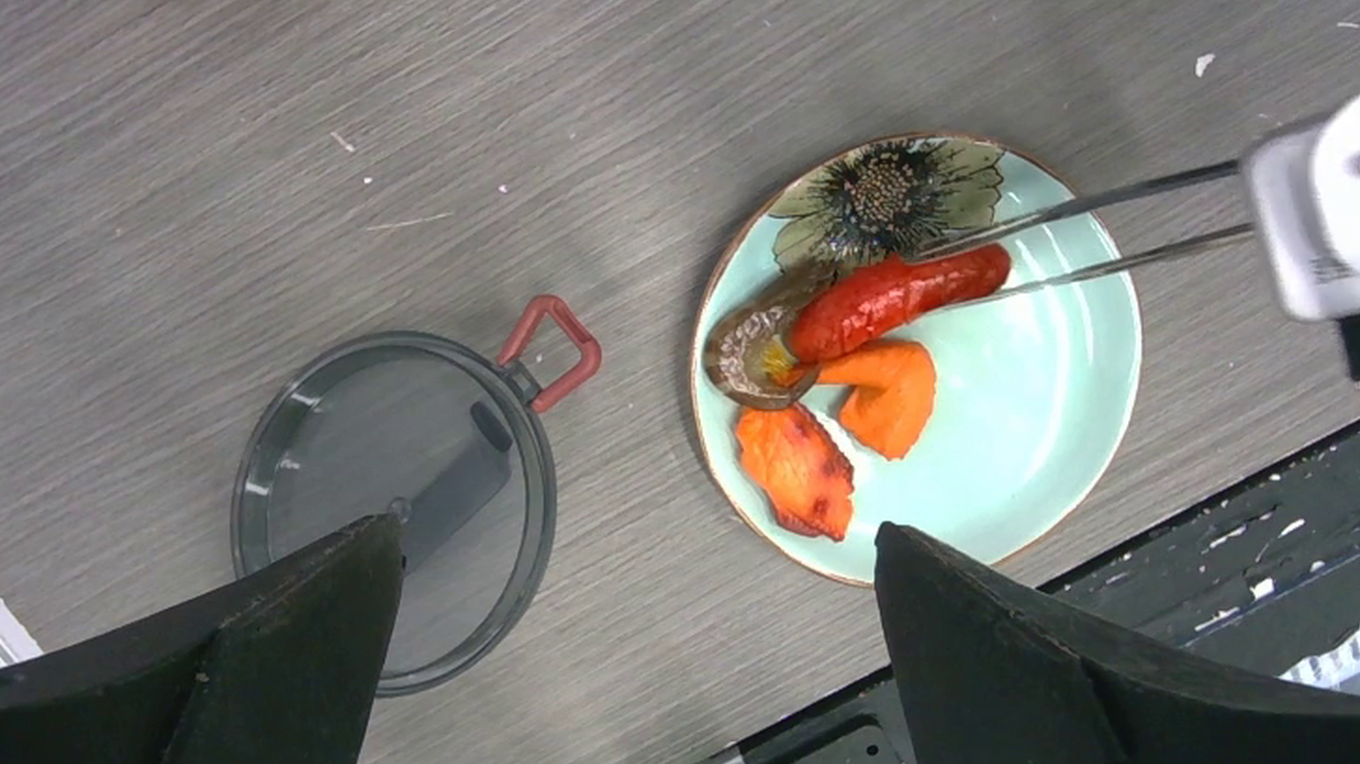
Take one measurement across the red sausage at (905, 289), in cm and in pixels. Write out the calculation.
True size ≈ 9.3 cm
Endpoints: (787, 338), (1004, 249)
Size in pixels = √((1004 − 787)² + (338 − 249)²) = 235 px
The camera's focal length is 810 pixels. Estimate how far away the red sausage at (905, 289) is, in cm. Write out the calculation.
Depth = focal length × true size / size in pixels = 810 × 9.3 / 235 = 32.1 cm
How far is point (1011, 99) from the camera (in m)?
0.35
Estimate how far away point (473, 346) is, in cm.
35.4
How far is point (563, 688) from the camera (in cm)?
39.6
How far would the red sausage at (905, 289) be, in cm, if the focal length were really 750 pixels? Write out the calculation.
Depth = focal length × true size / size in pixels = 750 × 9.3 / 235 = 29.7 cm
